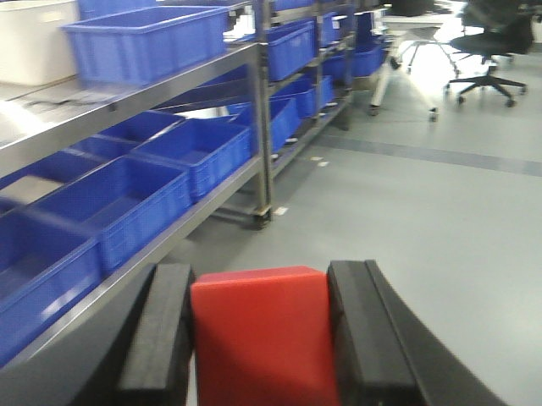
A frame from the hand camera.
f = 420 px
**Question:** How far into the scene is the small plain red plastic cube at <258, 342>, counting from the camera in inches? Answer in JSON.
**Answer:** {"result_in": 3.9}

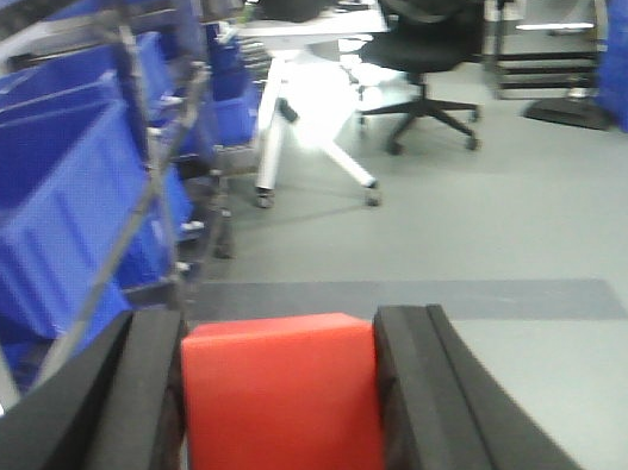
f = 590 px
**Question:** How far into the scene is the plain red block at <277, 415>, counting from the camera in inches? Answer in JSON.
**Answer:** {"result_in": 3.9}

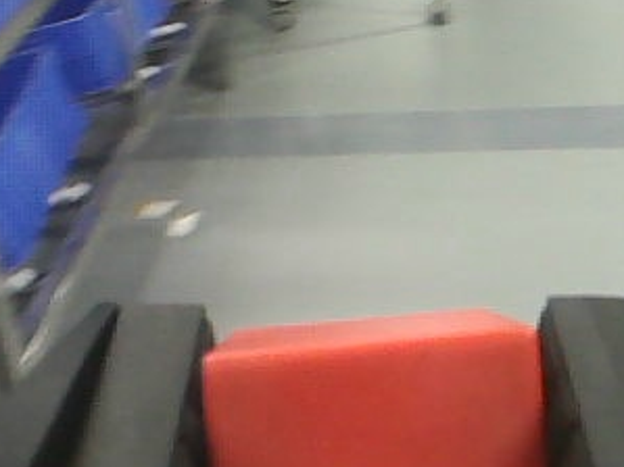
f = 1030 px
**Question:** How far into the scene is the spot at <478, 105>, counting from the camera in inches? Answer in JSON.
**Answer:** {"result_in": 92.9}

